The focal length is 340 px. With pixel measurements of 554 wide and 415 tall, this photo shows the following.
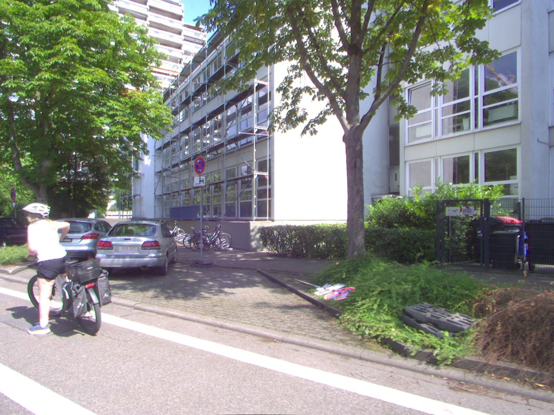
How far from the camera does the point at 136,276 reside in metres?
8.71

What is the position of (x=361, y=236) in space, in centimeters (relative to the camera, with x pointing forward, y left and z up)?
(717, -174, -57)

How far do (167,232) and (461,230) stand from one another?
9321 mm

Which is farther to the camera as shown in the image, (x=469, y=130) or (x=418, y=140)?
(x=418, y=140)

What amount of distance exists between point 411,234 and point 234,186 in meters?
12.1

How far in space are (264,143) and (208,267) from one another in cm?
776

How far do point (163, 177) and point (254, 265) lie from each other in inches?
888

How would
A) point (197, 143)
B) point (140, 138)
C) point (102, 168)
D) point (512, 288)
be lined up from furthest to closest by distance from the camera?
point (197, 143), point (102, 168), point (140, 138), point (512, 288)

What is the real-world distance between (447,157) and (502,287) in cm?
999

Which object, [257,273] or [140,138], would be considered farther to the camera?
[140,138]

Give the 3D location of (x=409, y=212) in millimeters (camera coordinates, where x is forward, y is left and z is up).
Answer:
(11907, -4513, -174)

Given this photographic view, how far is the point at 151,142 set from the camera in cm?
3034

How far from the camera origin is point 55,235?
4.49 meters

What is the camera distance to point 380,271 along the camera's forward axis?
266 inches

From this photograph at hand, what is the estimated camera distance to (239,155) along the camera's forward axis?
1662 cm

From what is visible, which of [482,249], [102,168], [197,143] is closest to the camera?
[482,249]

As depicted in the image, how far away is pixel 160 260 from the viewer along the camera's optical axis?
8266 millimetres

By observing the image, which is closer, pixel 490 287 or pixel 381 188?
pixel 490 287

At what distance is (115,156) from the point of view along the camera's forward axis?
15773mm

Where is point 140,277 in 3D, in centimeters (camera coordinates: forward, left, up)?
(865, 357, -175)

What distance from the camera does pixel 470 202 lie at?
9.74 meters

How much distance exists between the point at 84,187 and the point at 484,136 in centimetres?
2071

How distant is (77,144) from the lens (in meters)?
14.1
